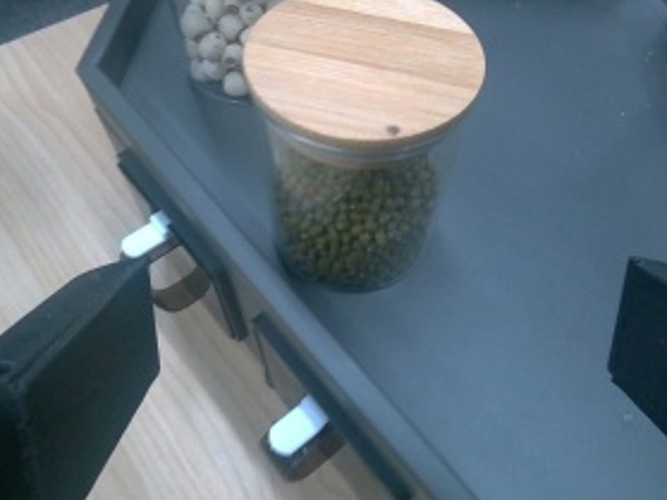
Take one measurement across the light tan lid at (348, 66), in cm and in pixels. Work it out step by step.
Real size ≈ 6.5 cm
Opposite edges: (245, 66), (484, 66)
Size in the image = 484 - 245 = 239 px
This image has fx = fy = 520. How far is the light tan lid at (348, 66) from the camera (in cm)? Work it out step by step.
Depth = focal length * real size / size in the image = 520 * 6.5 / 239 = 14.1 cm
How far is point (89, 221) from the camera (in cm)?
35.4
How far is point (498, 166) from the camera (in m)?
0.227
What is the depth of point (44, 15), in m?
1.481
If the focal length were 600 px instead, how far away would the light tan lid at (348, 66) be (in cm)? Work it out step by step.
Depth = focal length * real size / size in the image = 600 * 6.5 / 239 = 16.3 cm
